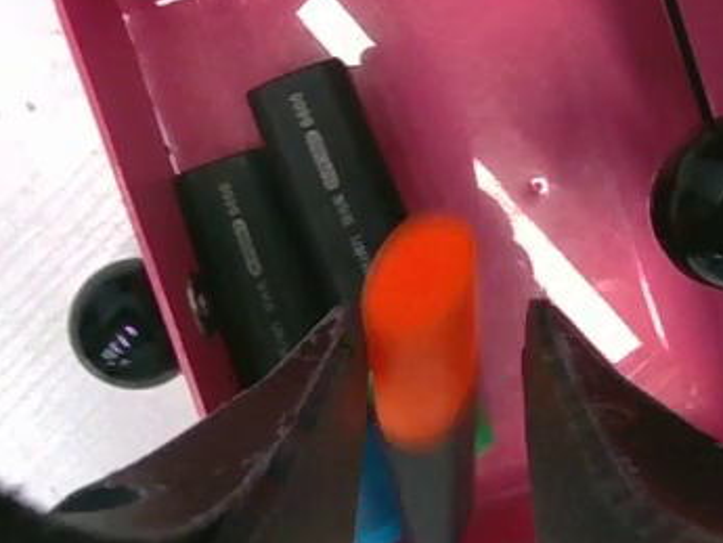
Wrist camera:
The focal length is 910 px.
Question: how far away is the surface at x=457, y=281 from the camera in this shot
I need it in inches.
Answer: approximately 5.7 in

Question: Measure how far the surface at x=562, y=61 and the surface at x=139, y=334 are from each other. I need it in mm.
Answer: approximately 119 mm

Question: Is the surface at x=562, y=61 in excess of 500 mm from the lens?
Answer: no

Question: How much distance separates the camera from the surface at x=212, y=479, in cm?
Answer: approximately 8.0 cm

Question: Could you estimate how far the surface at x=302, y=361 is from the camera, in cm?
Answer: approximately 11.5 cm

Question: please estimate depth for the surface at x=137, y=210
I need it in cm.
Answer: approximately 19.2 cm

